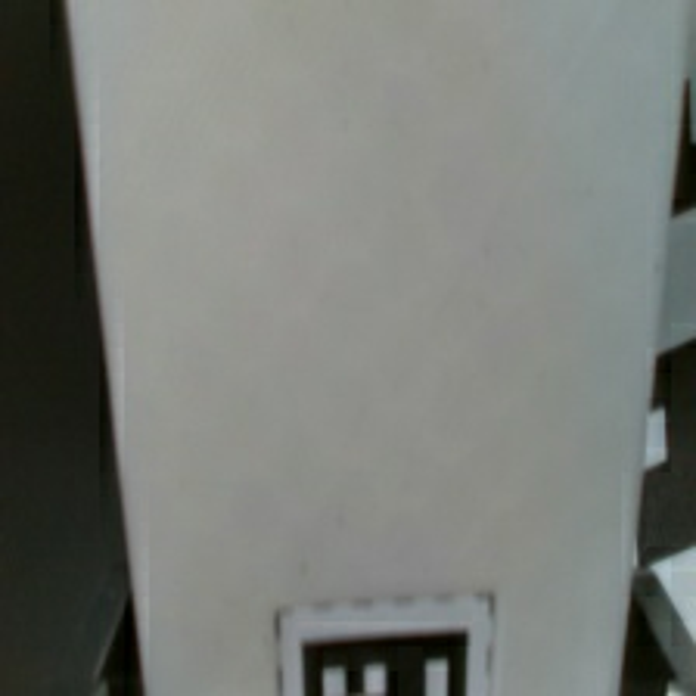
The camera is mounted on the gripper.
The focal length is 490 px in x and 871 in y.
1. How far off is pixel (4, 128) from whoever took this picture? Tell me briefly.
Around 7.9 centimeters.
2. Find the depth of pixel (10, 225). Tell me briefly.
Roughly 8.2 centimeters from the viewpoint.
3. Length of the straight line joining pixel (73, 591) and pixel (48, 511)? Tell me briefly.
Around 1.0 centimeters.
